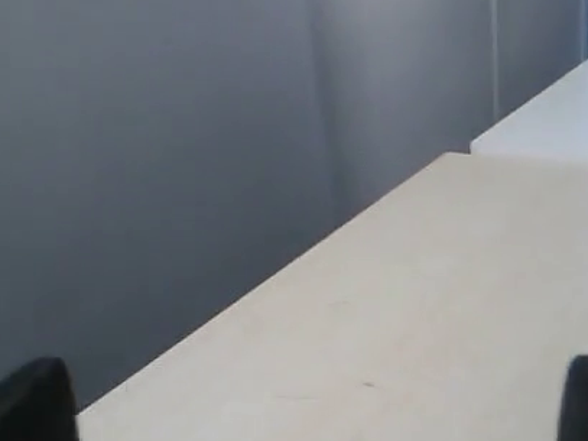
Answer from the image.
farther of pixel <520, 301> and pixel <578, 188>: pixel <578, 188>
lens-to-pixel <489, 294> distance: 59.4 centimeters
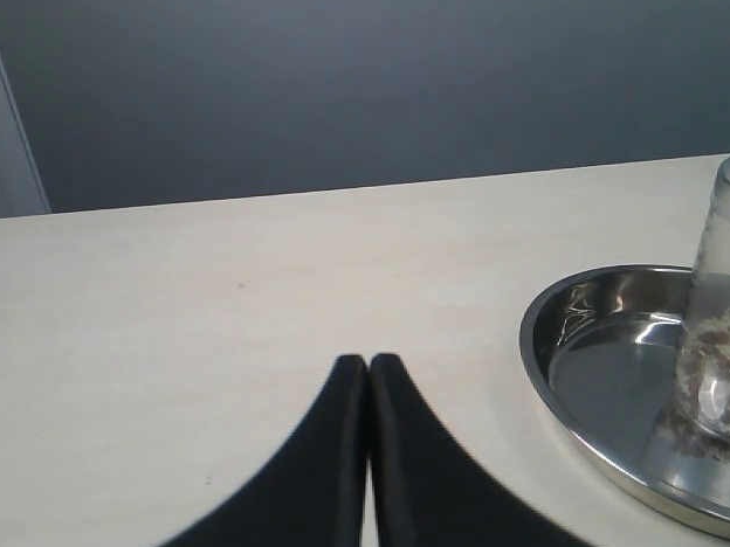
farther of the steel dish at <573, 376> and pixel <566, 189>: pixel <566, 189>
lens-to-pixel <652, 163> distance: 74.8 centimeters
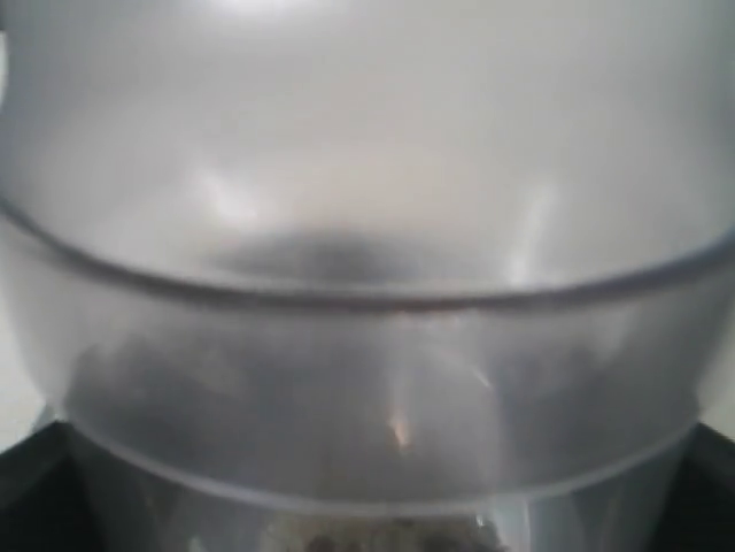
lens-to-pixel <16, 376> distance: 26.7 centimeters
